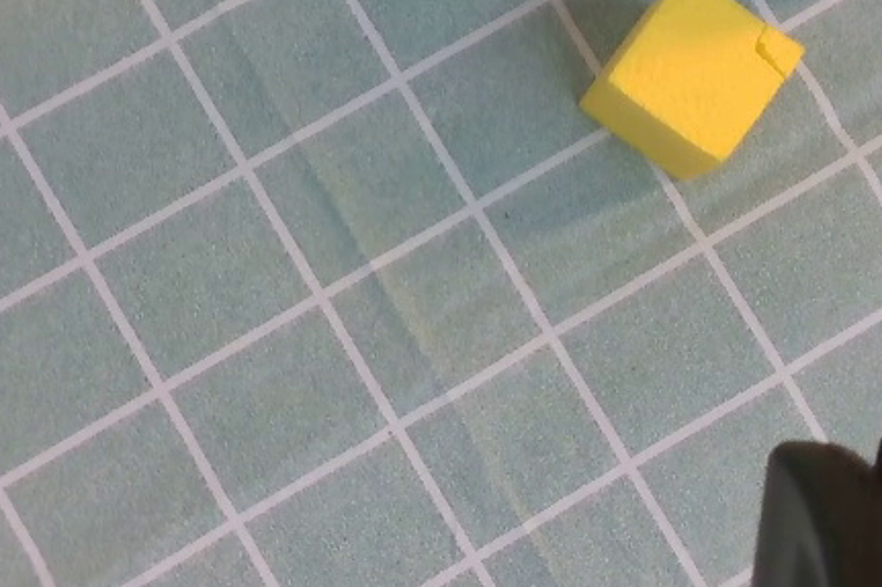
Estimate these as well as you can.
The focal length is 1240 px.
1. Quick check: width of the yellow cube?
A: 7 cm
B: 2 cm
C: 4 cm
C
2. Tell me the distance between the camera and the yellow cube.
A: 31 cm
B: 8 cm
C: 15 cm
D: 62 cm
A
